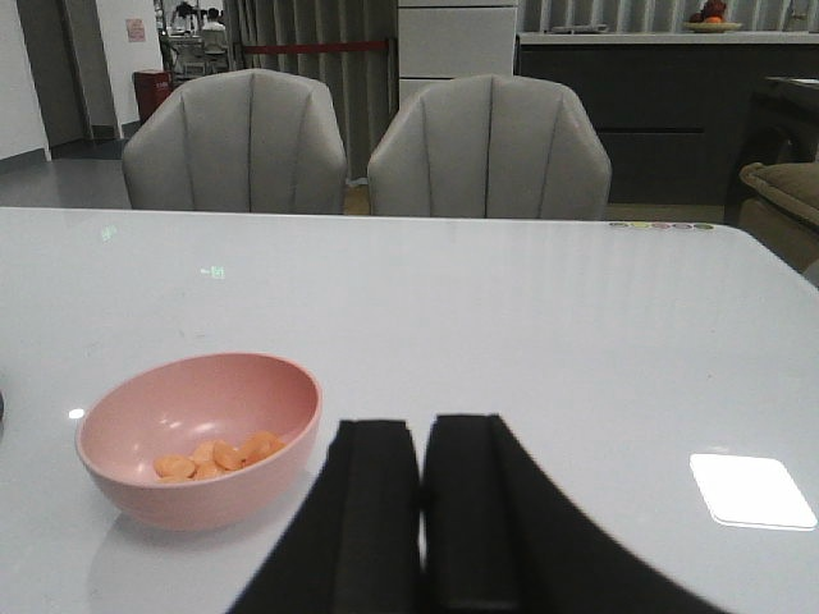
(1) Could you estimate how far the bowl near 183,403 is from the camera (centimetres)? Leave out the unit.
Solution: 40.6
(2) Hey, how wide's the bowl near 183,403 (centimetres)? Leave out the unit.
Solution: 12.8
